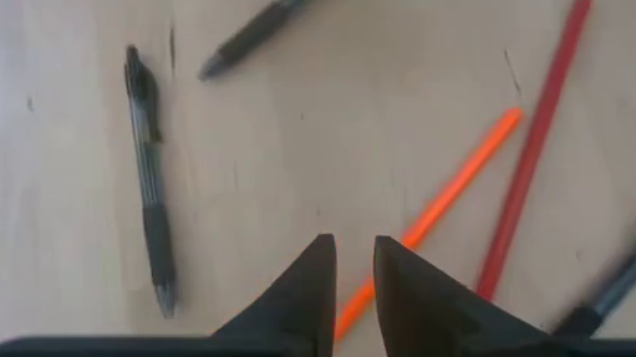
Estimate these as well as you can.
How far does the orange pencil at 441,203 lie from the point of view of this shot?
Roughly 177 millimeters.

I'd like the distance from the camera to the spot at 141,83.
Roughly 205 millimeters.

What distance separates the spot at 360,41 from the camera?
Roughly 196 millimeters.

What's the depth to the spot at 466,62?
Roughly 186 millimeters.

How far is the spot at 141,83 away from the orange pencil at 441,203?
Roughly 157 millimeters.

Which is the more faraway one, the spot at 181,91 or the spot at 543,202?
The spot at 181,91.

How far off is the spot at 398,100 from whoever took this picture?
Roughly 189 millimeters.

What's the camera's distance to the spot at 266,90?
Roughly 200 millimeters.

